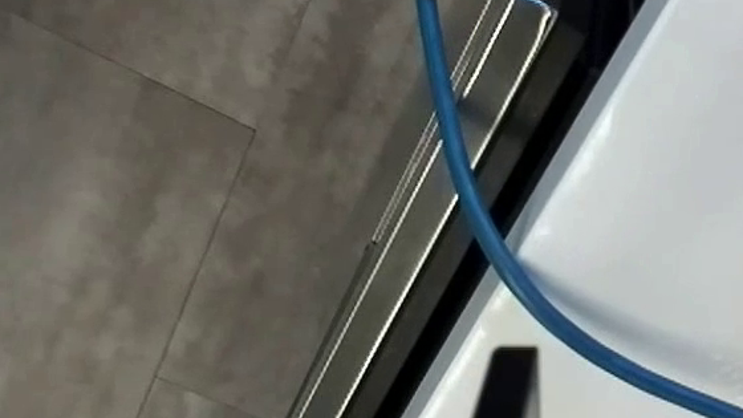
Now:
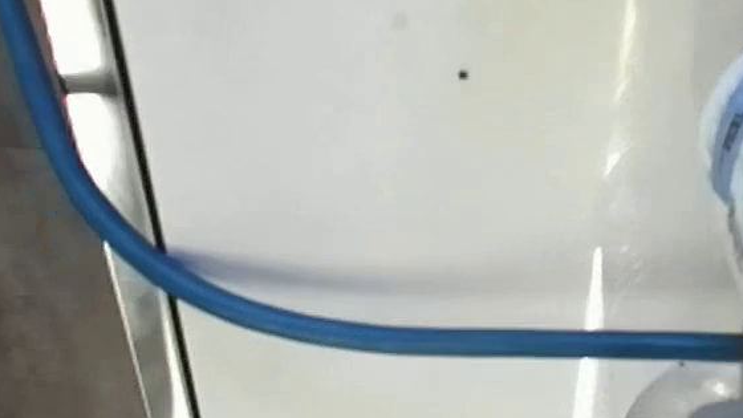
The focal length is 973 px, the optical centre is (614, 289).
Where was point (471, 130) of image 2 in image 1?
out of view
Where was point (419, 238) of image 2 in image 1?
[690, 318]
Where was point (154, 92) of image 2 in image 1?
[592, 159]
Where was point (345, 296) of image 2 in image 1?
[613, 336]
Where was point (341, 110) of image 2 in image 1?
[701, 220]
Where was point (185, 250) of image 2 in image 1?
[529, 263]
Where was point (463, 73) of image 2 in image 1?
out of view
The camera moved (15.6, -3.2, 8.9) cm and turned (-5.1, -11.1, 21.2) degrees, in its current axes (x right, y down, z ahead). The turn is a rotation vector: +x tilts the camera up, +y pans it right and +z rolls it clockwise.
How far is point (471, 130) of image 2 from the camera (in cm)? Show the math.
Same point in image 1: out of view, so can't triangulate
Estimated depth ≈ 26.5 cm
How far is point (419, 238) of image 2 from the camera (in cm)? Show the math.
Same point in image 1: (690, 318)
Lens distortion: small
Corrected for the turn = (690, 318) rotated by (5.1, 11.1, -21.2) degrees = (871, 166)
Disparity in x = 871 - 419 = 452 px
Pixels from centre = 871 - 614 = 257 px
Depth = (focal length × move right - pixels from centre × move ahead) / disparity = (973 × 15.6 - 257 × 8.9) / 452 = (15178.8 - 2287.3) / 452 = 12891.5 / 452 = 28.5 cm
